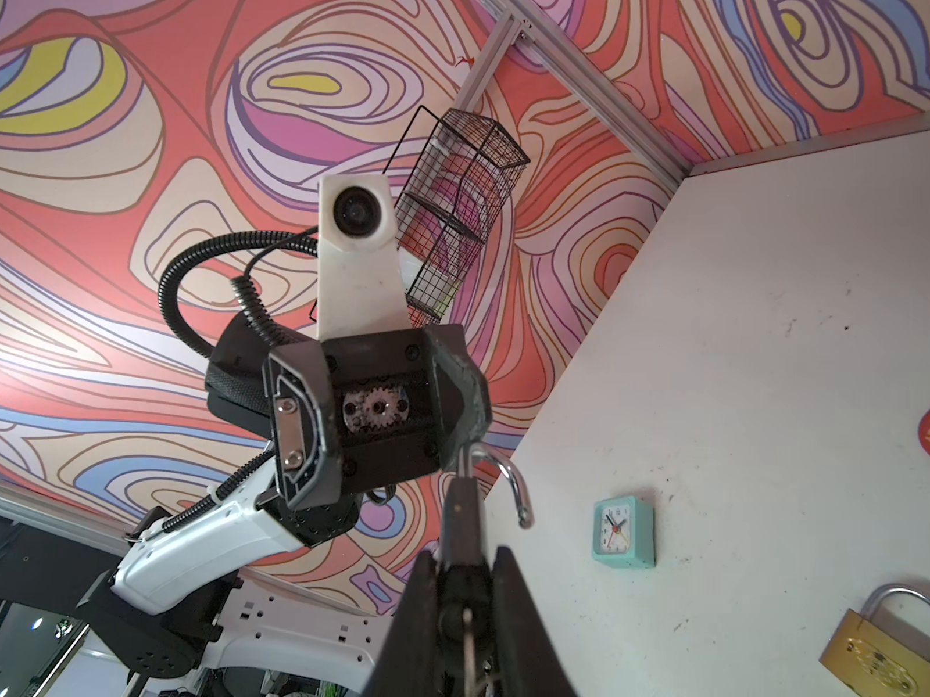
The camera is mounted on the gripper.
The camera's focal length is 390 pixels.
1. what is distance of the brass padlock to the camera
It's roughly 0.238 m from the lens.
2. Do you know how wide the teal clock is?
The teal clock: about 0.063 m.
